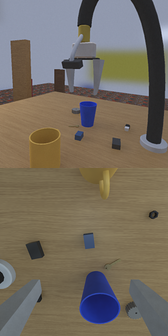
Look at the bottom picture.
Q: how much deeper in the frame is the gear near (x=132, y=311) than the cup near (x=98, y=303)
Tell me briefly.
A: It's 5.2 cm farther away.
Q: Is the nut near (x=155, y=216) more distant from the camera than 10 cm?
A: yes
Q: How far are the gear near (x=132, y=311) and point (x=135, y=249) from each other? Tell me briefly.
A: Roughly 19.3 cm in a straight line.
